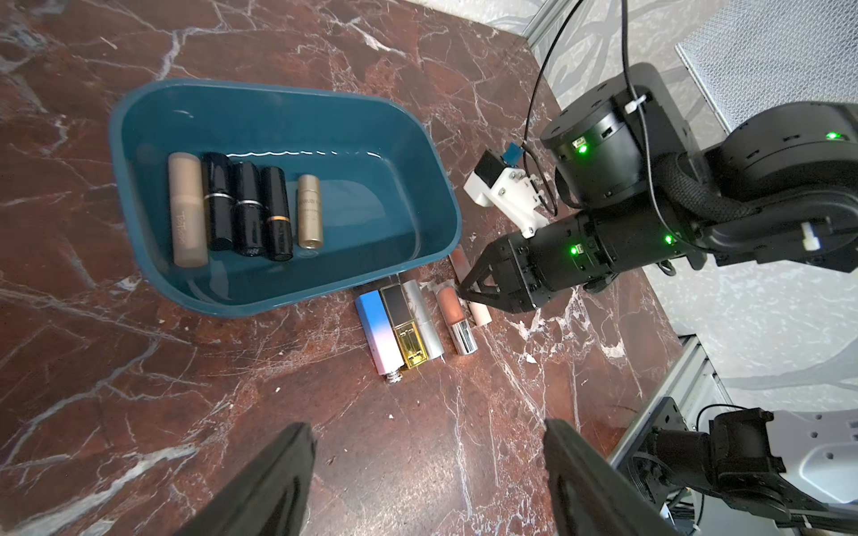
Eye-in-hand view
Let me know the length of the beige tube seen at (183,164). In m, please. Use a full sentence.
At full length, the beige tube seen at (183,164) measures close to 0.087 meters.

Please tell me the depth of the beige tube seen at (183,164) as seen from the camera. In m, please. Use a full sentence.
From the lens, the beige tube seen at (183,164) is about 0.233 meters away.

